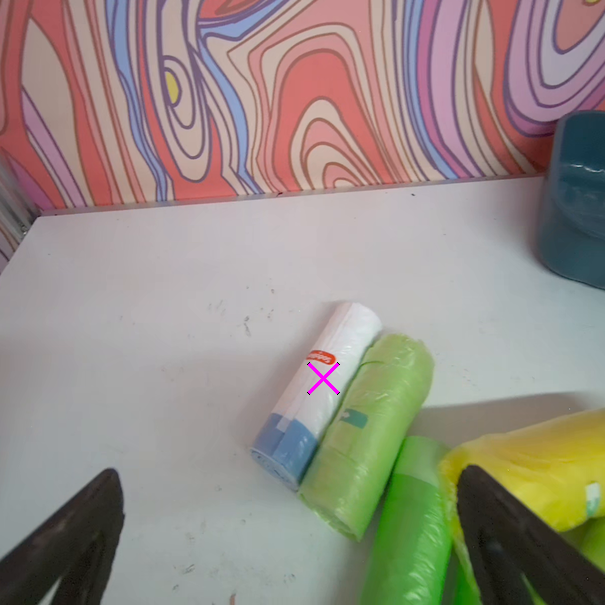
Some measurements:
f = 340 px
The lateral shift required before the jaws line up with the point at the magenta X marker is 2.8cm to the right.
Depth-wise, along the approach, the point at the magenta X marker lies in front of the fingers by 14.3cm.
